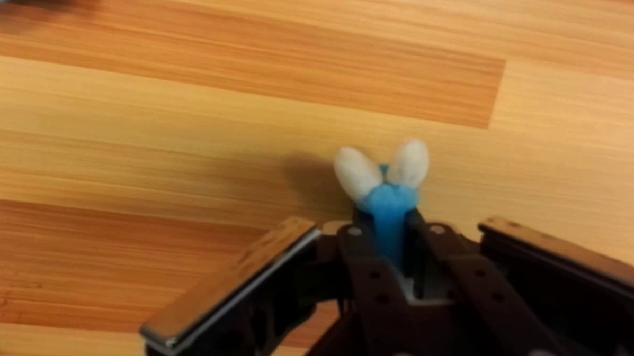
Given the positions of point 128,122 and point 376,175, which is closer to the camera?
point 376,175

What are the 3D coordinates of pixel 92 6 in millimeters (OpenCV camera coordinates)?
(-97, -75, 169)

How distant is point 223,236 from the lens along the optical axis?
0.199m

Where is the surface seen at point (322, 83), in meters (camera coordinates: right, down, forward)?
(0.003, -0.045, 0.183)

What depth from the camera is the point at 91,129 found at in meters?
0.183

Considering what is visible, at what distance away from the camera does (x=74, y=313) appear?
0.676 ft

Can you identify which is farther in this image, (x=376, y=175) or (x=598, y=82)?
(x=598, y=82)

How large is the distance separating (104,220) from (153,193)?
0.029m

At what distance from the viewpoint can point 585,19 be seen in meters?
0.183

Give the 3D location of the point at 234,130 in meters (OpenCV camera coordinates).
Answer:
(-0.039, -0.023, 0.186)

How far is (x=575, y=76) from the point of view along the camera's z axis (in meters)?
0.190

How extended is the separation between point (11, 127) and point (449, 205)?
0.215m

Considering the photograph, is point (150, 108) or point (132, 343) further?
point (132, 343)

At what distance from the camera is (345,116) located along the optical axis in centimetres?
18.8

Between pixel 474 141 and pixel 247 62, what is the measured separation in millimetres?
118

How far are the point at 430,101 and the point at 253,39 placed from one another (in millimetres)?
89

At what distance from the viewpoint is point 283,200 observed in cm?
19.7

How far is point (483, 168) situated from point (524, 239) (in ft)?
0.288

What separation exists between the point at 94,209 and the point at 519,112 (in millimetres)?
216

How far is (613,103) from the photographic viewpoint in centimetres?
19.5

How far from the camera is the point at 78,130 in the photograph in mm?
183
